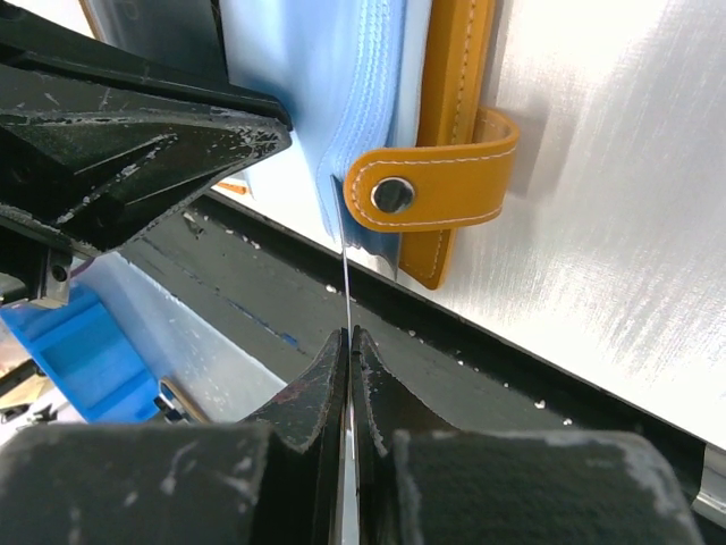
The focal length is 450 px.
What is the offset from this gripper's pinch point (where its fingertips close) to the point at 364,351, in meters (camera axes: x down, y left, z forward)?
(0.000, -0.004, -0.032)

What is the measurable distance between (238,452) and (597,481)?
2.6 cm

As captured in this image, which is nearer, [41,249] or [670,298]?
[670,298]

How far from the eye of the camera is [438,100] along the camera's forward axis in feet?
0.368

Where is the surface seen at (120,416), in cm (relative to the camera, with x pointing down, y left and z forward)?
(22.2, 38.6, 70.1)

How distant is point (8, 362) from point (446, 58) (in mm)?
1088

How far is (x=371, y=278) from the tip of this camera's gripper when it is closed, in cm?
4.7

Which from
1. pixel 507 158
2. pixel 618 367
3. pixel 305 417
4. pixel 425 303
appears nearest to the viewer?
pixel 305 417

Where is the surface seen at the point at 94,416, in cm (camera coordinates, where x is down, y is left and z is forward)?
(21.2, 40.7, 66.7)

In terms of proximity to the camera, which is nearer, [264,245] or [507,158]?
[507,158]

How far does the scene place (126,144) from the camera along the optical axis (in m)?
0.136

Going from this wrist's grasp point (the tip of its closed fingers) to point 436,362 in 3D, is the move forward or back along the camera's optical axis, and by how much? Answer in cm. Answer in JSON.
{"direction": "forward", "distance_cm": 3.3}

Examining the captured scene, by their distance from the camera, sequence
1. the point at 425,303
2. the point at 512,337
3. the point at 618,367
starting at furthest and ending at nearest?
the point at 425,303 > the point at 512,337 > the point at 618,367

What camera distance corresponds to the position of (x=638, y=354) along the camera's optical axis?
0.392 feet

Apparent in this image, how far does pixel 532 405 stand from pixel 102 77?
0.561 ft

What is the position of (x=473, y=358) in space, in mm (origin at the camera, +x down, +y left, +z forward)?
(31, -42, 168)

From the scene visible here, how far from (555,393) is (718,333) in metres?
0.059

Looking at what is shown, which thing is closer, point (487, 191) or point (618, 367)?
point (487, 191)

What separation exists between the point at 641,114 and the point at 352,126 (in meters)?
0.073

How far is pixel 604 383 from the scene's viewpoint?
13.3 cm

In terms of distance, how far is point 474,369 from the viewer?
16.8cm

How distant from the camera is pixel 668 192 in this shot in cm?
9.3

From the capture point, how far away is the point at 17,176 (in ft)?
0.430

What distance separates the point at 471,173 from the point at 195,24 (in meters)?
0.111

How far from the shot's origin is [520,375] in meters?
0.159

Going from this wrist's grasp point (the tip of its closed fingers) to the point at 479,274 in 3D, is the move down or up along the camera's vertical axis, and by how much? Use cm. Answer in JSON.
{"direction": "up", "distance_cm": 2.1}

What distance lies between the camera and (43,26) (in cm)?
12.0
